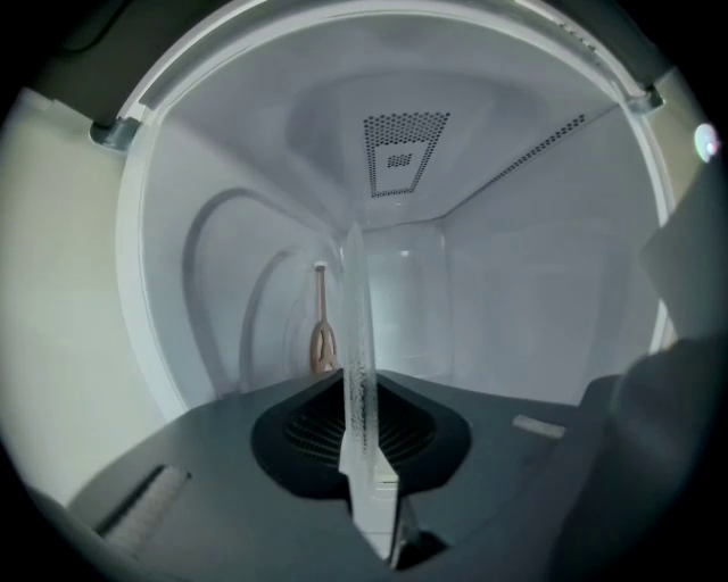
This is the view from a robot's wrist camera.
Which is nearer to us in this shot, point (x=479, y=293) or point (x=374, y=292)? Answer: point (x=479, y=293)
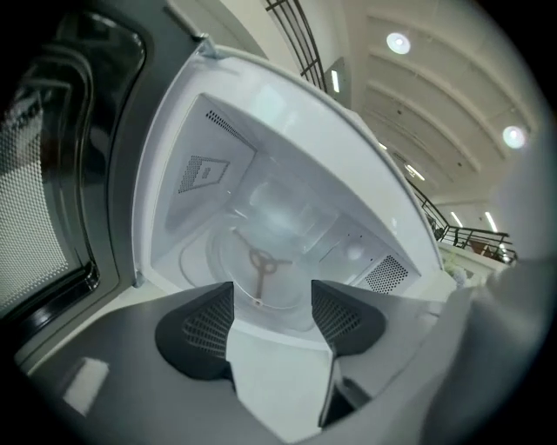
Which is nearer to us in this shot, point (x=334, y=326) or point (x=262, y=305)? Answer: point (x=334, y=326)
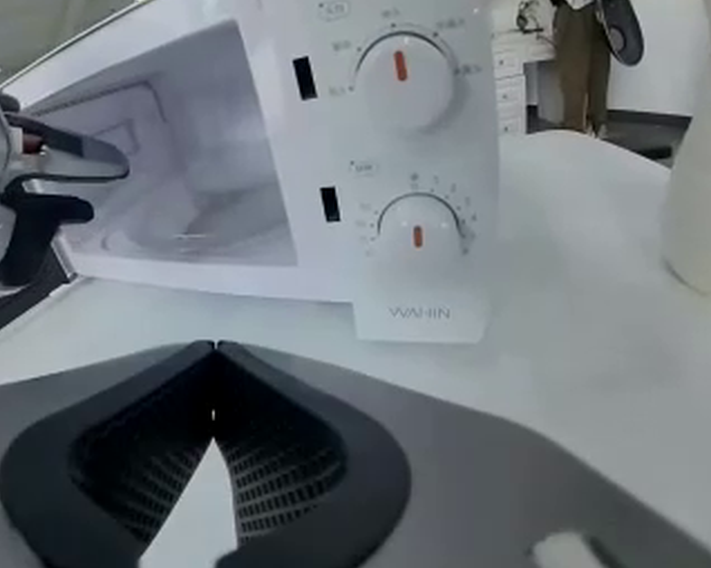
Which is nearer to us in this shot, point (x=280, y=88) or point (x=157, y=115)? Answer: point (x=280, y=88)
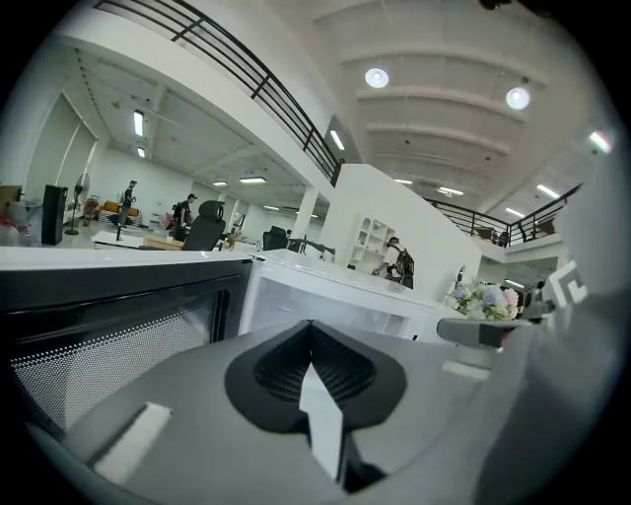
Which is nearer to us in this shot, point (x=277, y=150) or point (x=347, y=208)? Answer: point (x=277, y=150)
